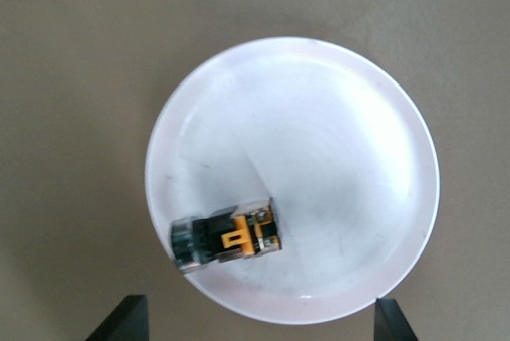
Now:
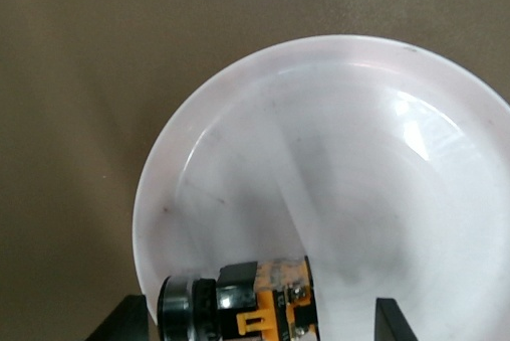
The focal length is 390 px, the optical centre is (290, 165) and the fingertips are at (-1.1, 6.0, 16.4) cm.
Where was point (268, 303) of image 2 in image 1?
[243, 225]
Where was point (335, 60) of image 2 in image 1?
[269, 56]
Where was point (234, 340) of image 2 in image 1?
[223, 253]
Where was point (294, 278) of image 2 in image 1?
[259, 207]
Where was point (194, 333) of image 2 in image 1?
[197, 256]
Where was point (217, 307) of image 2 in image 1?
[209, 233]
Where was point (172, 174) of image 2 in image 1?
[169, 151]
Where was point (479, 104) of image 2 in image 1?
[369, 73]
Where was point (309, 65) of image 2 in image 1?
[253, 62]
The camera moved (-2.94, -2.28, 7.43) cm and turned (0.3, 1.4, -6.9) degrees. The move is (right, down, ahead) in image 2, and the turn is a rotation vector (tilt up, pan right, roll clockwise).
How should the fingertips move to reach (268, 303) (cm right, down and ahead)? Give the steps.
Same point in image 1: (243, 225)
Lens distortion: small
With the camera's turn undone = (243, 225) rotated by (-0.3, -1.4, 6.9) degrees = (226, 221)
Parallax in y = 221 - 303 = -82 px
Pixels from centre = 221 - 165 = 56 px
Depth = (focal length * move down - pixels from centre * move ahead) / parallax = (390 * (-2.28) - 56 * 7.43) / (-82) = (-889.2 - 416.08) / (-82) = -1305.28 / (-82) = 15.9 cm
Right of the camera = (x - centre x) * depth / focal length = (268 - 290) * 15.9 / 390 = -0.9 cm
Down from the camera = (y - centre y) * depth / focal length = (303 - 165) * 15.9 / 390 = 5.6 cm
From the fingertips = (right, down, depth) - fingertips = (-0.9, 5.6, 15.9) - (-1.1, 6.0, 16.4) = (0.2, -0.4, -0.5) cm
Would the fingertips close on that exact spot? yes
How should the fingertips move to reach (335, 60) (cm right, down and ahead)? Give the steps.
Same point in image 1: (269, 56)
Lens distortion: small
With the camera's turn undone = (269, 56) rotated by (-0.3, -1.4, 6.9) degrees = (273, 56)
Parallax in x = 273 - 335 = -62 px
Pixels from centre = 273 - 290 = -17 px
Depth = (focal length * move right - pixels from centre * move ahead) / parallax = (390 * (-2.94) - (-17) * 7.43) / (-62) = (-1146.6 - (-126.31)) / (-62) = -1020.29 / (-62) = 16.5 cm
Right of the camera = (x - centre x) * depth / focal length = (335 - 290) * 16.5 / 390 = 1.9 cm
Down from the camera = (y - centre y) * depth / focal length = (60 - 165) * 16.5 / 390 = -4.4 cm
From the fingertips = (right, down, depth) - fingertips = (1.9, -4.4, 16.5) - (-1.1, 6.0, 16.4) = (3.0, -10.4, 0.1) cm
Would the fingertips close on that exact spot? no
